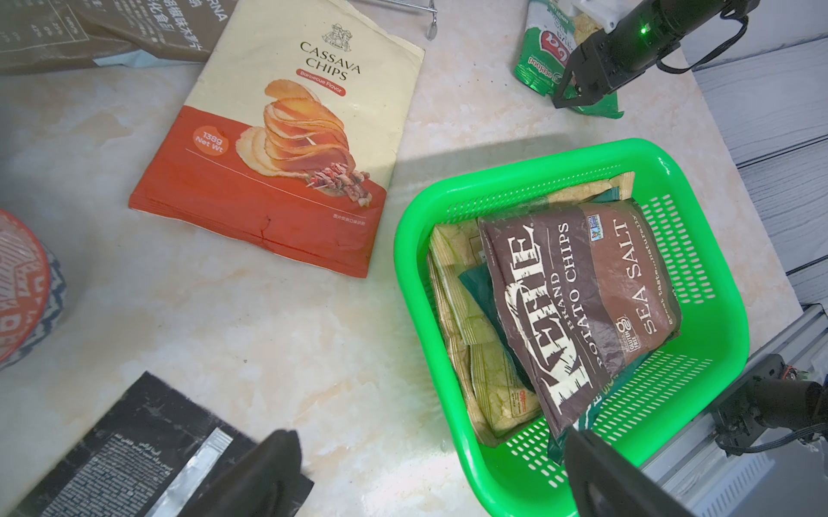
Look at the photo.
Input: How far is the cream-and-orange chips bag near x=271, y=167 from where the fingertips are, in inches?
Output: 10.5
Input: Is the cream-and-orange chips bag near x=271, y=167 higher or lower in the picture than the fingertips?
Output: higher
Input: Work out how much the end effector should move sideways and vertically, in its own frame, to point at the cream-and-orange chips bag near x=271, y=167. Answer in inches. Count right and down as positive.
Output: -5.6, -1.9
